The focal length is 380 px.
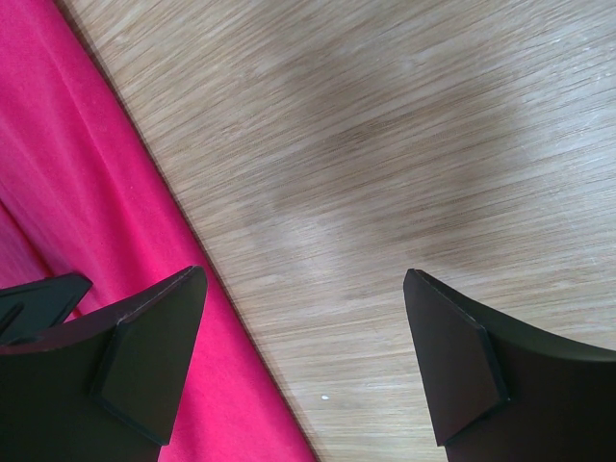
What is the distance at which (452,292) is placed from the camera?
113 mm

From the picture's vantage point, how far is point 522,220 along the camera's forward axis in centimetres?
14.0

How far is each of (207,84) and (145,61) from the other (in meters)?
0.03

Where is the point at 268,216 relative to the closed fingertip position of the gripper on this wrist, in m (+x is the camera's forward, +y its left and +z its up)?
(0.028, 0.017, 0.025)

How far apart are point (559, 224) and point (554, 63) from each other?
0.06 metres

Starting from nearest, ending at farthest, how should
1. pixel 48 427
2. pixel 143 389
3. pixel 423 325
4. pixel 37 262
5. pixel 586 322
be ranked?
pixel 48 427, pixel 143 389, pixel 423 325, pixel 586 322, pixel 37 262

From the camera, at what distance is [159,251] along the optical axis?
20.4 centimetres

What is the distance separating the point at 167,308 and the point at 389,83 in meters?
0.11

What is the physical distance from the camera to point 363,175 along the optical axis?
0.15m

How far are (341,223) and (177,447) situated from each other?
0.23 meters

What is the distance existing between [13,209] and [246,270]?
0.16 meters

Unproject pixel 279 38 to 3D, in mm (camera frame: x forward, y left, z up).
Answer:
(142, 11, 73)

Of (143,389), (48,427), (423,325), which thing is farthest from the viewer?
(423,325)

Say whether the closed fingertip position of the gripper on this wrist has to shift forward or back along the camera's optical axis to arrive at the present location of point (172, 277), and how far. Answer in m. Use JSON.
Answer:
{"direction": "back", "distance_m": 0.024}

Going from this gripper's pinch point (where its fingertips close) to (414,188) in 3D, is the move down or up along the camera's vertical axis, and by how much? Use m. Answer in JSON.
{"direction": "up", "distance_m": 0.035}

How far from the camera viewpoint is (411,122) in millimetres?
139

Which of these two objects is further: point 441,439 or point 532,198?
point 532,198

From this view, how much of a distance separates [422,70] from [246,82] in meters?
0.07

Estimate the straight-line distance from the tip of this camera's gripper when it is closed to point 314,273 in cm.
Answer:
3.3

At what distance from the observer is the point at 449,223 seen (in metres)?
0.15

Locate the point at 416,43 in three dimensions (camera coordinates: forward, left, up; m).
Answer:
(0.128, -0.036, 0.064)

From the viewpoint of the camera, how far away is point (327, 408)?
21.9 centimetres

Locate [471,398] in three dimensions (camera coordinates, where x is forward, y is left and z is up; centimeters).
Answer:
(8.8, -3.8, -4.0)

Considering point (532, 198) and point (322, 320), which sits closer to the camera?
point (532, 198)

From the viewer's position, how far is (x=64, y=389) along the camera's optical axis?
0.213ft

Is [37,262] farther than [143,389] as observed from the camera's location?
Yes

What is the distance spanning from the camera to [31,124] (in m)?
0.20
